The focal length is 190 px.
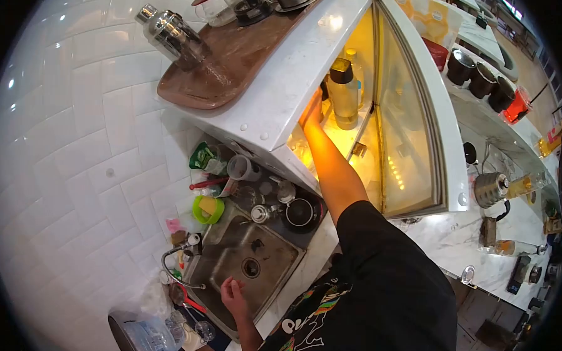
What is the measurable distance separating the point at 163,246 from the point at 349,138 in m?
0.913

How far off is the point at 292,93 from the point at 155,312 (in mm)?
1003

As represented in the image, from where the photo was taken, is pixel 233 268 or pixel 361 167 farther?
pixel 233 268

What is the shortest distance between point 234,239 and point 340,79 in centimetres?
79.8

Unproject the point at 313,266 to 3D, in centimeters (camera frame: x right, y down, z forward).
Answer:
(11.4, 31.8, 61.0)

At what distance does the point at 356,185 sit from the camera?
14.39 inches

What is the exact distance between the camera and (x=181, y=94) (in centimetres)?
30.3

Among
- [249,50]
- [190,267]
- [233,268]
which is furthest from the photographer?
[233,268]

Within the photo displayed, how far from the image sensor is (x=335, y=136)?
25.65 inches

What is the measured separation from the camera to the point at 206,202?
81.3 centimetres

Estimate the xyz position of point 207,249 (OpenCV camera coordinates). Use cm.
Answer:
(-34.9, 35.0, 82.3)

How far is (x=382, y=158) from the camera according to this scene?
59.4cm

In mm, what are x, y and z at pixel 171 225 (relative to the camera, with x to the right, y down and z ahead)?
(-417, 189, 631)

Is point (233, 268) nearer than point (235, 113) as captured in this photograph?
No

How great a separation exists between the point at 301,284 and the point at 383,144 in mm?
575

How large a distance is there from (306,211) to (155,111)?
1.952 feet

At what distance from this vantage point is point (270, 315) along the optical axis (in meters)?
0.610

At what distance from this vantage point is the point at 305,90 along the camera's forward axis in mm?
224

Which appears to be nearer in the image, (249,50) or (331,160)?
(249,50)

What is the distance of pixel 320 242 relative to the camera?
0.621 meters

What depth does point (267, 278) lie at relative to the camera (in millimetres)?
868

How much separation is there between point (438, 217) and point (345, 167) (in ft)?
1.410

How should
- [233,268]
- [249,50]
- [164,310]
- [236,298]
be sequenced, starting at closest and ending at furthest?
[249,50] → [236,298] → [164,310] → [233,268]
